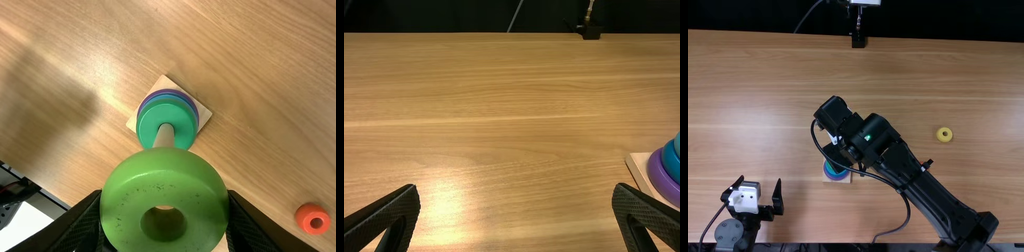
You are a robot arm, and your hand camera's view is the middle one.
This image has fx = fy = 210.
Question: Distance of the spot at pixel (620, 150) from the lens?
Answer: 27.5 centimetres.

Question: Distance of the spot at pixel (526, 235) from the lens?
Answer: 19.3 centimetres.

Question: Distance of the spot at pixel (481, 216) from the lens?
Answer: 20.5 centimetres.

